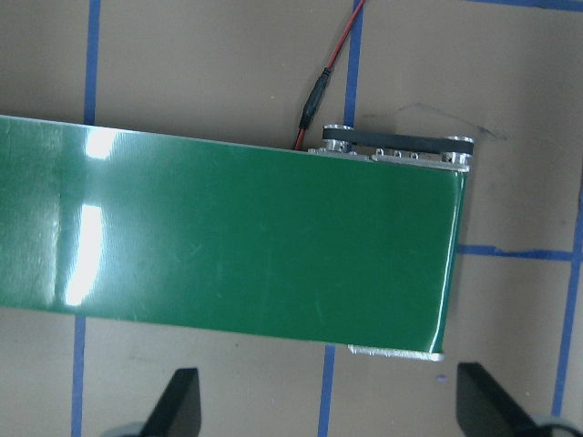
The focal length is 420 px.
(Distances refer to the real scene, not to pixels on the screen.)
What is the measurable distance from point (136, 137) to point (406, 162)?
22.0 cm

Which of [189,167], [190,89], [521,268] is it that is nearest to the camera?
[189,167]

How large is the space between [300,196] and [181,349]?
0.206 meters

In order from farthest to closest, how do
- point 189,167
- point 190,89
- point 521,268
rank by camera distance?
point 521,268
point 190,89
point 189,167

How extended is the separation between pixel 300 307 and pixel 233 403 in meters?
0.153

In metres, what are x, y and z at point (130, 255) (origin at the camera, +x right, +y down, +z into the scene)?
(-0.137, 0.033, 0.346)

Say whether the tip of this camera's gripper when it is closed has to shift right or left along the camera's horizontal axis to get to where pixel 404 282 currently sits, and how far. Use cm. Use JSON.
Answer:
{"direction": "right", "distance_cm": 8.0}

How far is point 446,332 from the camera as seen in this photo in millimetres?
430

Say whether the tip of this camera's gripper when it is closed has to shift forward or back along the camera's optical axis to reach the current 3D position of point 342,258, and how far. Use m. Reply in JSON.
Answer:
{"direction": "forward", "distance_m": 0.192}

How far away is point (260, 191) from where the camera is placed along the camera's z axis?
1.131 feet

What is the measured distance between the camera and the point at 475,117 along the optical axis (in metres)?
0.412

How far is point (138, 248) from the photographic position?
13.62 inches

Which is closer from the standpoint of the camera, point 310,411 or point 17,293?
point 17,293

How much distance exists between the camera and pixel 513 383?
43.6 cm

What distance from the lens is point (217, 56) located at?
0.399 meters

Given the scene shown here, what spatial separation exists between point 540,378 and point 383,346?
0.206 metres

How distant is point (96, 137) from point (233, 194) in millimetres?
118

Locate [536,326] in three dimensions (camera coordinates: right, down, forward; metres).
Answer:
(0.247, 0.114, 0.432)

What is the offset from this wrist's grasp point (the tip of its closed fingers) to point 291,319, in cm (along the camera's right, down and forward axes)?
(-1.5, 2.7, 19.4)

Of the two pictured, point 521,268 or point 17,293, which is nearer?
point 17,293

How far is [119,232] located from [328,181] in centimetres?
17.6

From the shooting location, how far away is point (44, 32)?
1.284ft

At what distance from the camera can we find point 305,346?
426mm

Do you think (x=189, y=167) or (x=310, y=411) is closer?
(x=189, y=167)

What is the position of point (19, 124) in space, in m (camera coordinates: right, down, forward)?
(-0.221, -0.073, 0.333)

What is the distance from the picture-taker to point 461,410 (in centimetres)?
14.2

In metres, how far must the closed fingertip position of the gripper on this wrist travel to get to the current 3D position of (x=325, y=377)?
0.290
